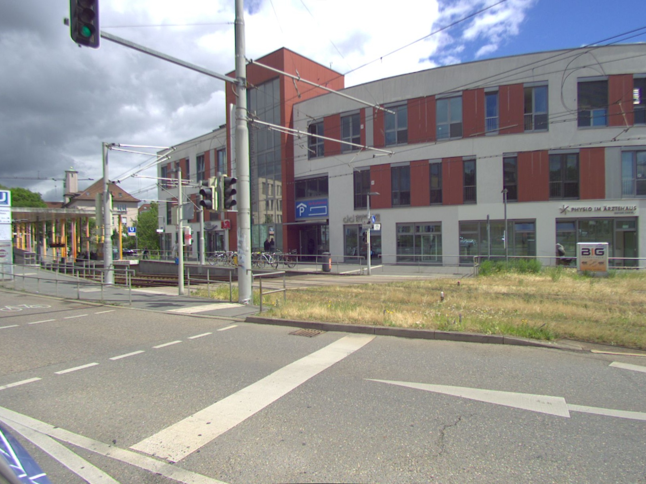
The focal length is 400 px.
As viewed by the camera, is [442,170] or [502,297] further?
[442,170]

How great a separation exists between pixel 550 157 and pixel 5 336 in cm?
2593

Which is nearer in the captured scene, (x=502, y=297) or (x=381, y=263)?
(x=502, y=297)

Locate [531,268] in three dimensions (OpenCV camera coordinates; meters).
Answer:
(9.47, 1.18, 18.25)

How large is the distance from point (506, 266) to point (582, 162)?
31.5 ft

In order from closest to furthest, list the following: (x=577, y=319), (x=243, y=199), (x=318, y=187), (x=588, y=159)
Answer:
(x=577, y=319) < (x=243, y=199) < (x=588, y=159) < (x=318, y=187)

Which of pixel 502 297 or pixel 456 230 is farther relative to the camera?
pixel 456 230

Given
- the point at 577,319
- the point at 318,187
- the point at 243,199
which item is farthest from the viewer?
the point at 318,187

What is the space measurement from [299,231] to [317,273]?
10667mm

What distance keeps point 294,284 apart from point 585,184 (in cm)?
1805

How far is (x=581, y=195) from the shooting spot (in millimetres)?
23007

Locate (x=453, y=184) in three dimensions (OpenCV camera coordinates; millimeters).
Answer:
(8128, -3462, 25116)

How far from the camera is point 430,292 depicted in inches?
494

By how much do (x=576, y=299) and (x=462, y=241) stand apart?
50.1ft

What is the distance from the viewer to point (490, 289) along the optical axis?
13235 millimetres

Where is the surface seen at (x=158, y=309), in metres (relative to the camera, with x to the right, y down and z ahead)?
(-4.10, 1.63, 10.06)

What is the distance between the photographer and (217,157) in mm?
39217

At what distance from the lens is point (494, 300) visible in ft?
32.9

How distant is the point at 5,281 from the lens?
59.6 feet

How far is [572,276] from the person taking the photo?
1631 centimetres

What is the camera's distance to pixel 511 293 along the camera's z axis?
11.9 metres

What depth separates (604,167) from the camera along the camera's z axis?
74.9 feet

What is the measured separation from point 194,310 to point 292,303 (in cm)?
234
